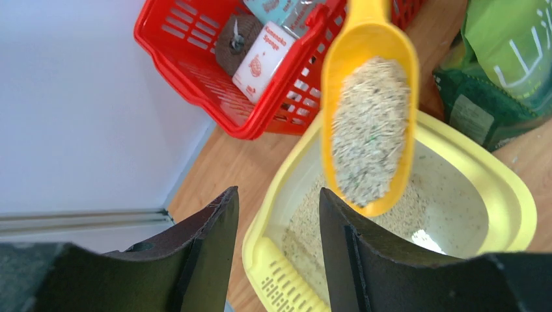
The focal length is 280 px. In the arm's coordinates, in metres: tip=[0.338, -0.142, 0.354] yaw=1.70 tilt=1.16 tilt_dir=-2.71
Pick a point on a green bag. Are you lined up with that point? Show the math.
Green bag: pixel (491, 75)
Going straight down, the gripper lands at: (406, 203)
Offset right in the picture: about 0.108 m
Offset up in the picture: about 0.099 m
Picture right, in the arm's axes = (cos(yaw), sin(yaw)) = (cos(1.70), sin(1.70)) = (-0.129, 0.992)
Picture up, in the arm's axes = (-sin(yaw), cos(yaw)) = (-0.992, -0.129)
Move = offset right * picture right + offset up * picture up = 0.108 * (-0.129, 0.992) + 0.099 * (-0.992, -0.129) = (-0.112, 0.094) m
Goal = tip + move = (0.338, -0.142) + (-0.112, 0.094) = (0.226, -0.048) m
Length of the move = sqrt((-0.112)^2 + 0.094^2) = 0.146 m
Lined up (within 0.02 m)? 0.146 >= 0.02, so no
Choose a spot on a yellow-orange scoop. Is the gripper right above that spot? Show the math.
Yellow-orange scoop: pixel (370, 38)
Going straight down, the gripper lands at: (406, 203)
Offset right in the picture: about 0.041 m (measured in the arm's xy plane; from this camera angle, the point appears left of the landing spot)
Offset up in the picture: about 0.098 m
Picture right, in the arm's axes = (cos(yaw), sin(yaw)) = (cos(1.70), sin(1.70)) = (-0.129, 0.992)
Picture up, in the arm's axes = (-sin(yaw), cos(yaw)) = (-0.992, -0.129)
Move = offset right * picture right + offset up * picture up = 0.041 * (-0.129, 0.992) + 0.098 * (-0.992, -0.129) = (-0.103, 0.028) m
Goal = tip + move = (0.338, -0.142) + (-0.103, 0.028) = (0.235, -0.114) m
Length of the move = sqrt((-0.103)^2 + 0.028^2) = 0.107 m
Lined up (within 0.02 m)? 0.107 >= 0.02, so no
